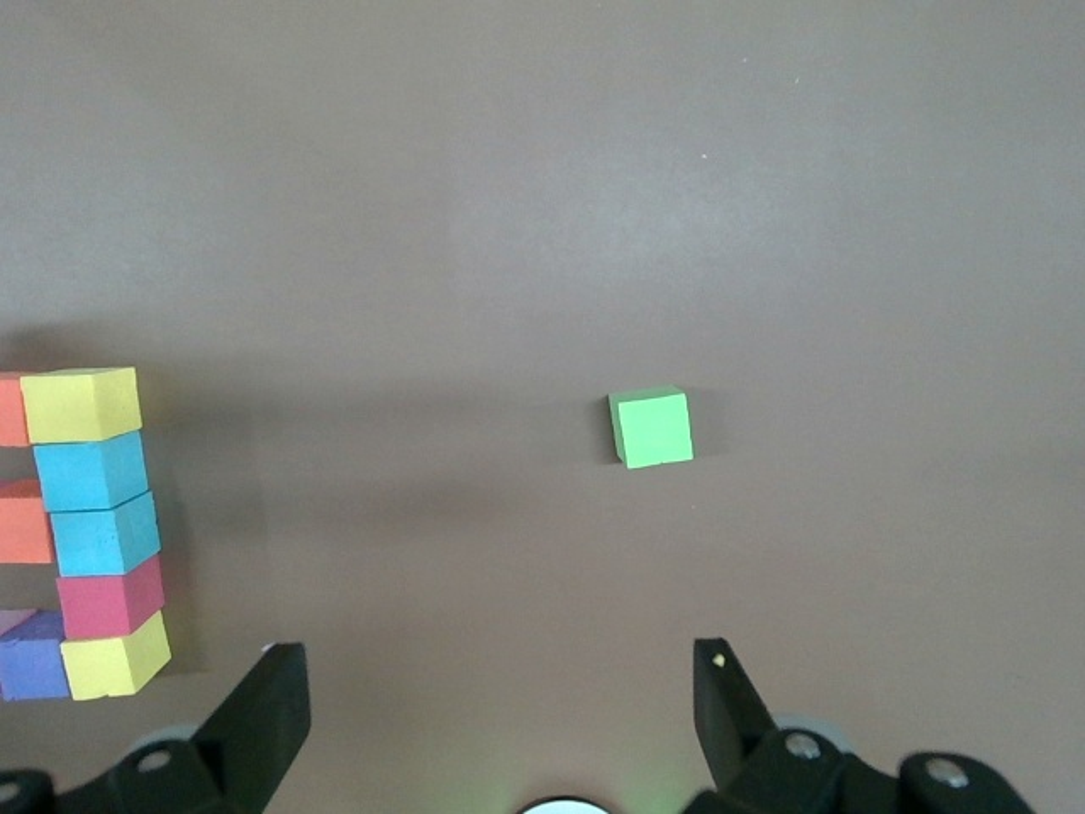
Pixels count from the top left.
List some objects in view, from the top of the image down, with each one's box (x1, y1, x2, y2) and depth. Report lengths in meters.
- yellow cube: [20, 368, 142, 444]; 0.559 m
- orange cube: [0, 371, 31, 448]; 0.557 m
- green cube: [609, 387, 693, 468]; 0.567 m
- blue cube: [34, 431, 149, 512]; 0.570 m
- orange cube: [0, 480, 56, 563]; 0.586 m
- blue cube: [49, 492, 161, 577]; 0.583 m
- pink cube: [56, 555, 164, 639]; 0.594 m
- yellow cube: [61, 610, 171, 700]; 0.604 m
- blue cube: [0, 610, 70, 700]; 0.606 m

